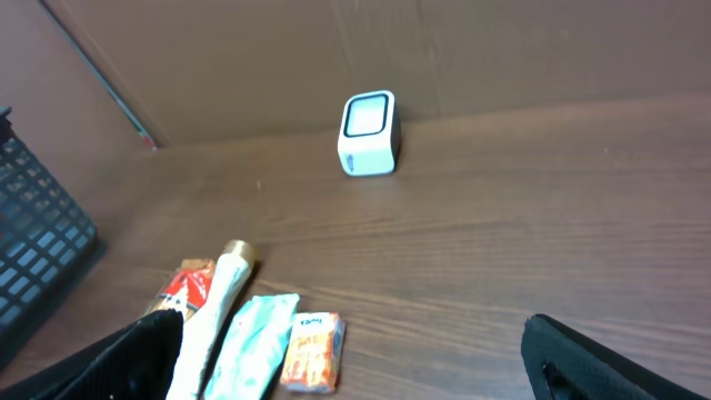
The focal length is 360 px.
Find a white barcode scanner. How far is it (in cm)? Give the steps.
Pixel: (369, 137)
Opposite edges: (368, 92), (368, 175)
Size in pixels = 175 - 92 = 83 px
True size ~ 14.0 cm
Distance from the camera = focal length * true size / size in pixels = 360 * 14.0 / 83 = 60.7 cm
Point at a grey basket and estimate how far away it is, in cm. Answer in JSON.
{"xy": [48, 228], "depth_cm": 58.4}
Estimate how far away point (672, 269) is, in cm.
33.5
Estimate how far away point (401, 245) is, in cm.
46.3
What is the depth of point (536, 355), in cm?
8.9
